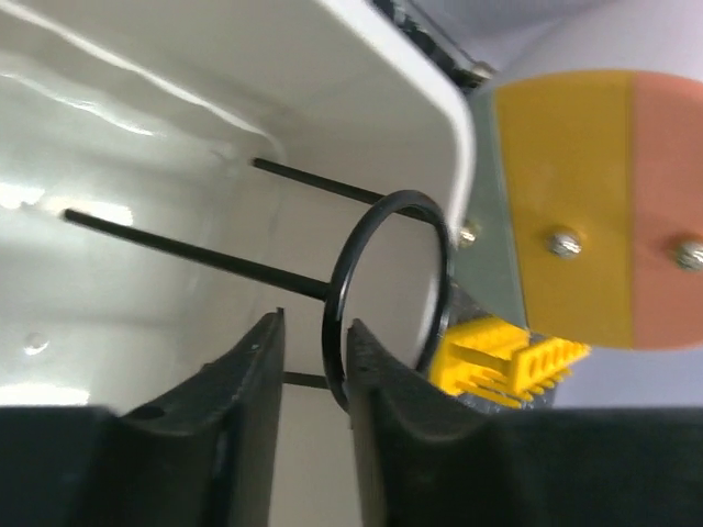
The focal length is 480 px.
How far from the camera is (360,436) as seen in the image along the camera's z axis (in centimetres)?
10.0

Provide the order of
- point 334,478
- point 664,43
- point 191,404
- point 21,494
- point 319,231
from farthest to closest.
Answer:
point 664,43 → point 319,231 → point 334,478 → point 191,404 → point 21,494

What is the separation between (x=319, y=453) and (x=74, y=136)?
18.5 centimetres

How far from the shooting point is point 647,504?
3.1 cm

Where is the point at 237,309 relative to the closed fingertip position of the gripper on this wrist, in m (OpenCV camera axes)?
(-0.061, 0.010, 0.152)

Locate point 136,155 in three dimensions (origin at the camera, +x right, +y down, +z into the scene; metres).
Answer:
(-0.111, -0.056, 0.238)

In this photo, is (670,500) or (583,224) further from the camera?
(583,224)

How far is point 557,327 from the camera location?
409 millimetres

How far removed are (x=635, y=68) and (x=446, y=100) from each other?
0.157m

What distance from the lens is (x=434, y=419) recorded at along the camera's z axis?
0.073m

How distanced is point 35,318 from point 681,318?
0.398 m

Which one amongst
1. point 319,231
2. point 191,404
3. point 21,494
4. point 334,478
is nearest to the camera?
point 21,494

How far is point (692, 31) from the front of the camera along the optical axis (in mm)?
301

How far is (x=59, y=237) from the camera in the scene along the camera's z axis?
0.215 meters

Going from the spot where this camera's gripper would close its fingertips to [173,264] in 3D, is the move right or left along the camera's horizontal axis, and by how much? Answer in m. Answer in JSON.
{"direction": "left", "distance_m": 0.089}

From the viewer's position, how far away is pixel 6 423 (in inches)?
1.24

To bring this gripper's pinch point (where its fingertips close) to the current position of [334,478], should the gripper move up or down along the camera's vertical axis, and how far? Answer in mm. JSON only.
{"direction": "down", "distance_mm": 75}

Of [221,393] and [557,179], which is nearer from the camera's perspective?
[221,393]

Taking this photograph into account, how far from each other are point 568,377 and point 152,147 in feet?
2.747

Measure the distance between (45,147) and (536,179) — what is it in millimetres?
295

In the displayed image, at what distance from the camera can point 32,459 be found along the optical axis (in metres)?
0.030

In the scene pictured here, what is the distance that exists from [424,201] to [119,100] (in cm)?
16.6

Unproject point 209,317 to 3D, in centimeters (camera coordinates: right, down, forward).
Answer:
(-8.8, 3.3, 28.7)

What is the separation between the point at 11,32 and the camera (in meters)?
0.186

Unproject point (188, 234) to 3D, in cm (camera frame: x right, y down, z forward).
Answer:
(-9.4, -1.7, 26.8)

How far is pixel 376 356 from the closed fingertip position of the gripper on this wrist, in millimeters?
44

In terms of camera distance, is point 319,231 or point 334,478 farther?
point 319,231
